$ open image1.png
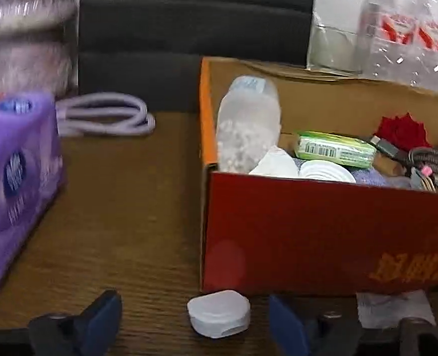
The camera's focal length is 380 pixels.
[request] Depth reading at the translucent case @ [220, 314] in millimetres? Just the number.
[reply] 158
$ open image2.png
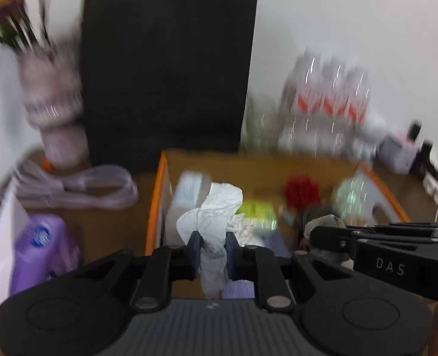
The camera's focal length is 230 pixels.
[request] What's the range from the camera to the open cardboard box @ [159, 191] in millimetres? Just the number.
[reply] 239
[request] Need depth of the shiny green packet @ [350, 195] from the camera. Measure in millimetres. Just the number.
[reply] 299
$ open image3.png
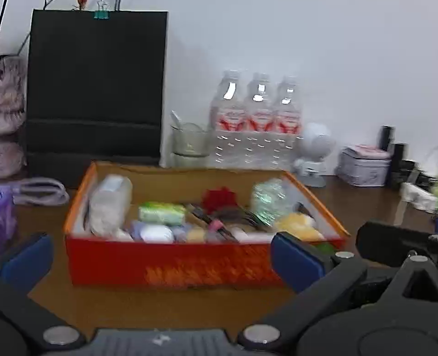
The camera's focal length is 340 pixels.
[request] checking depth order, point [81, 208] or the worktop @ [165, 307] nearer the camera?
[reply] worktop @ [165, 307]
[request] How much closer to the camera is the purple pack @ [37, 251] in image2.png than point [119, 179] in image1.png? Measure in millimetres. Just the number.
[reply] 123
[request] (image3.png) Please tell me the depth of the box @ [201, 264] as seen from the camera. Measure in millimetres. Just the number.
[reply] 375
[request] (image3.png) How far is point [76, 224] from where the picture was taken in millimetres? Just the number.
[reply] 362
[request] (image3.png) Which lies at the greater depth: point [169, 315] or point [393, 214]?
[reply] point [393, 214]
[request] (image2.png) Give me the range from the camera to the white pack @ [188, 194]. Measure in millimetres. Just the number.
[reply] 247
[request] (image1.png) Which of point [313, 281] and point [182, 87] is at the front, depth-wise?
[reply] point [313, 281]
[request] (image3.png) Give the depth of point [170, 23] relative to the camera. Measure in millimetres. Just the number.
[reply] 638
